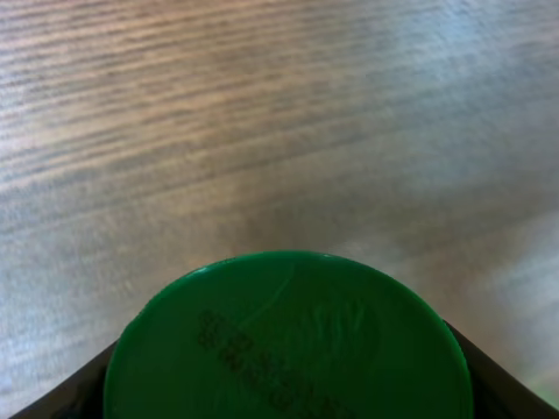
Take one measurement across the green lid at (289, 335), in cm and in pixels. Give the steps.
Actual size ≈ 6.7 cm
Edge pixels: (121, 335), (453, 335)
Size in pixels = 453 - 121 = 332 px
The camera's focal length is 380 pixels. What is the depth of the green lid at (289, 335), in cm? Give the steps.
Depth = focal length · actual size / size in pixels = 380 · 6.7 / 332 = 7.7 cm
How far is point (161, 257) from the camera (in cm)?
14.5
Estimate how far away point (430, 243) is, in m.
0.185
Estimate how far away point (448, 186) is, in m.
0.174
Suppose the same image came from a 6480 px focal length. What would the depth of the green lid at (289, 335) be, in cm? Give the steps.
Depth = focal length · actual size / size in pixels = 6480 · 6.7 / 332 = 130.8 cm
